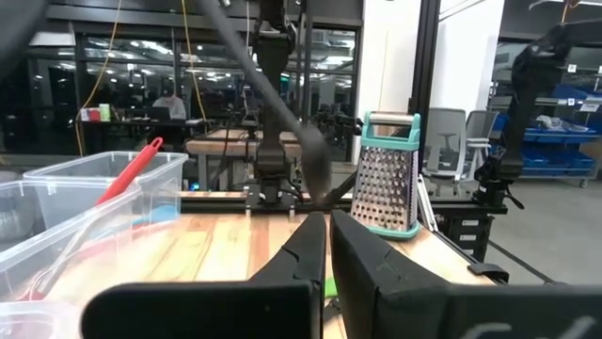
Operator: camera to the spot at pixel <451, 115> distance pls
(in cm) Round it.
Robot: approximately 301 centimetres
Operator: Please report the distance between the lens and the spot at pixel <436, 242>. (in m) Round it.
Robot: approximately 0.63 metres
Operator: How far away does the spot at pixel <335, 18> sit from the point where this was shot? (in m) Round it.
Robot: approximately 4.71 metres
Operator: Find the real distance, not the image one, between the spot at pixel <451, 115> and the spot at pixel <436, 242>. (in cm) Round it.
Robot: approximately 276 centimetres
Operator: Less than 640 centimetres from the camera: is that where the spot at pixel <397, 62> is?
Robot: yes
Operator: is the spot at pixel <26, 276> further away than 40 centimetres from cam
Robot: no
